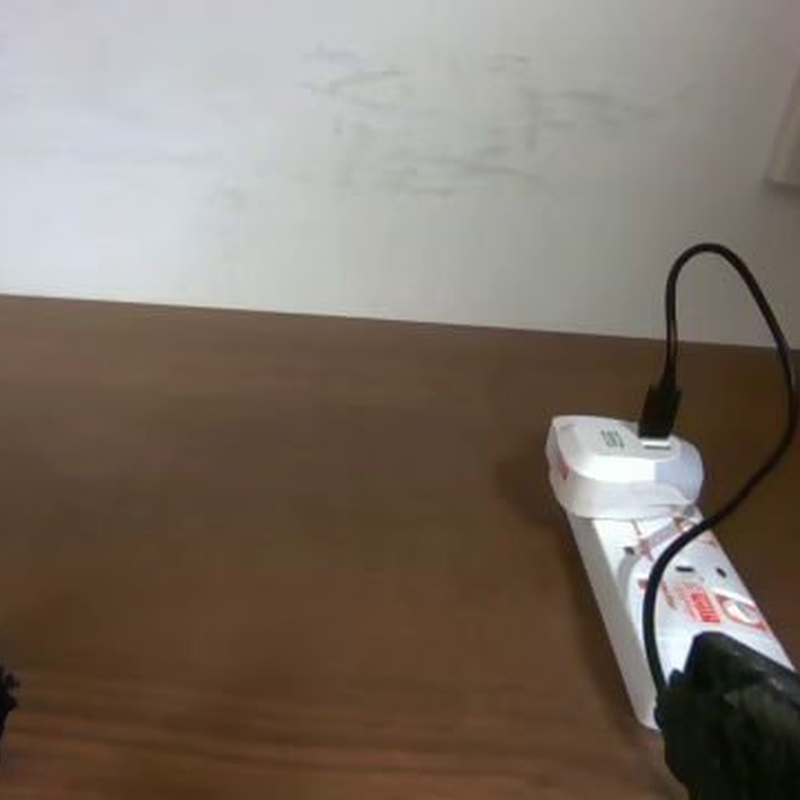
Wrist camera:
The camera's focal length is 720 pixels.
The gripper's remaining advance to be level with the socket at (x=690, y=583) is 18.7 cm.
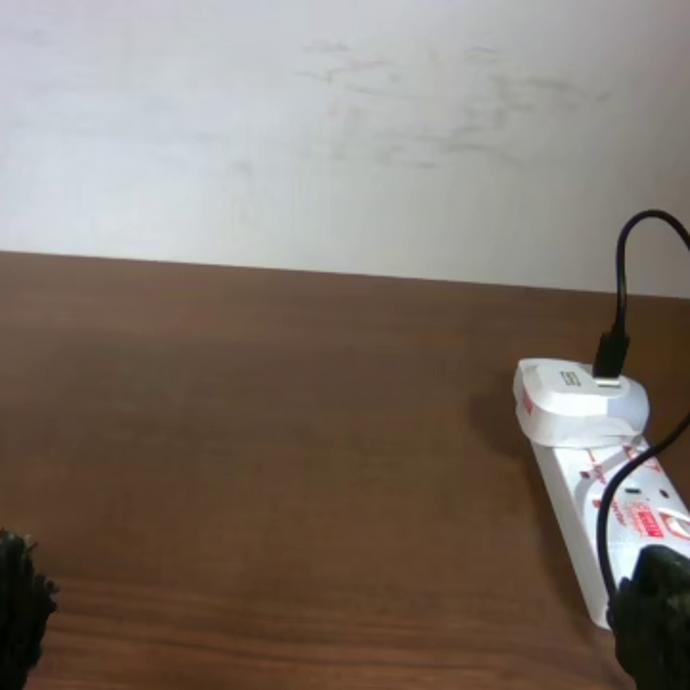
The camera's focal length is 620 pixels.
The gripper's remaining advance to be level with the socket at (x=629, y=518) is 17.5 cm.
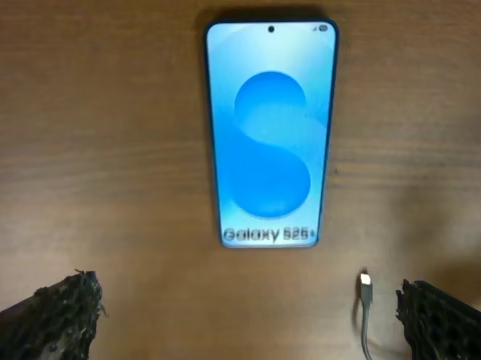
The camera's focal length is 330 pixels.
The gripper's remaining advance to be level with the charger at (x=365, y=290) is 13.9 cm.
